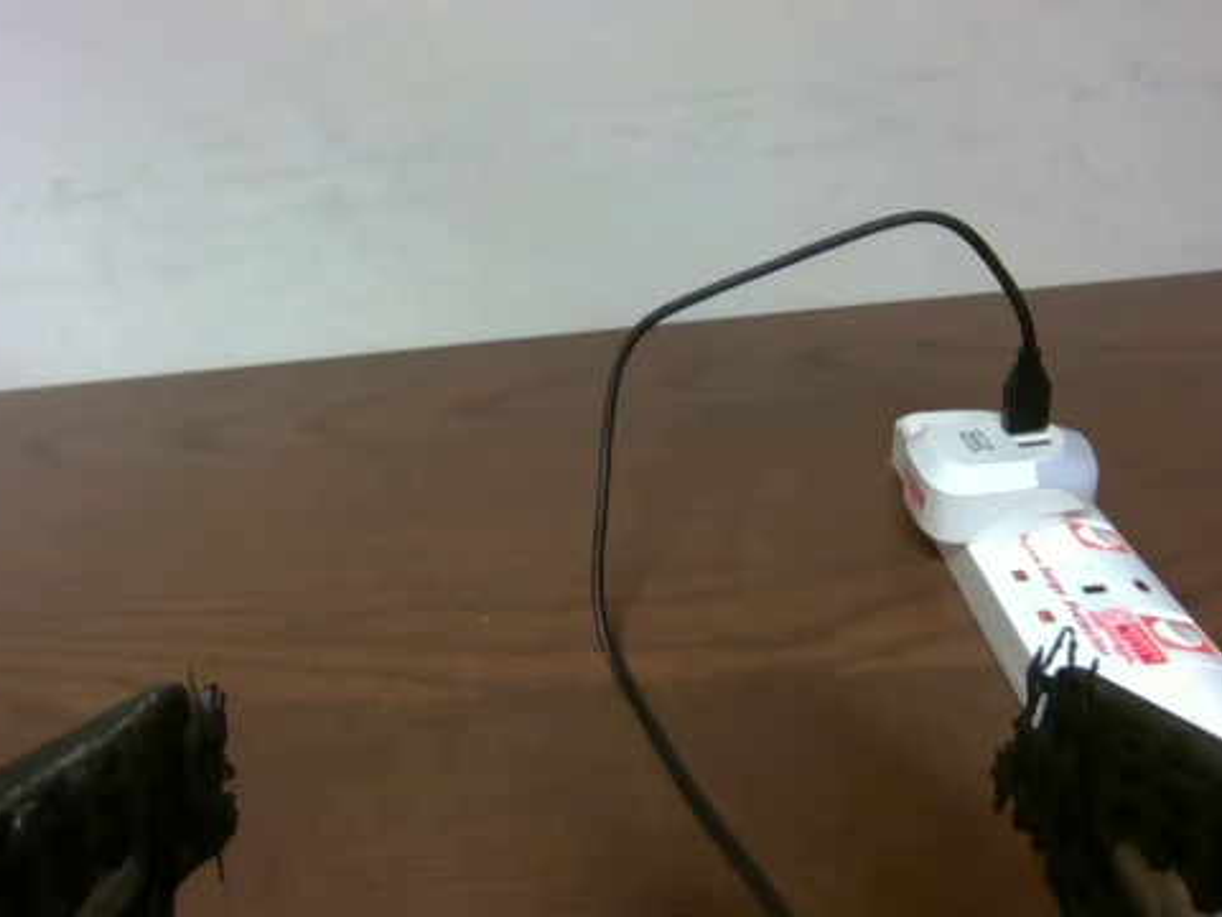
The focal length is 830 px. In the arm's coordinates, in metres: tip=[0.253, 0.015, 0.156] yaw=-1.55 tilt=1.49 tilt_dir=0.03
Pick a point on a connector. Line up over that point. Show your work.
Connector: pixel (1027, 393)
Spot straight below the gripper: below the image
Offset right in the image ≈ 0.158 m
Offset up in the image ≈ 0.237 m
Image right, in the arm's axes = (cos(yaw), sin(yaw)) = (cos(-1.55), sin(-1.55)) = (0.021, -1.000)
Image up, in the arm's axes = (-sin(yaw), cos(yaw)) = (1.000, 0.021)
Move = offset right × image right + offset up × image up = 0.158 × (0.021, -1.000) + 0.237 × (1.000, 0.021) = (0.240, -0.153) m
Target = tip + move = (0.253, 0.015) + (0.240, -0.153) = (0.493, -0.138) m
Distance to move = √(0.240² + (-0.153)²) = 0.285 m
Lined up before the move (within 0.02 m)? 0.285 ≥ 0.02, so no
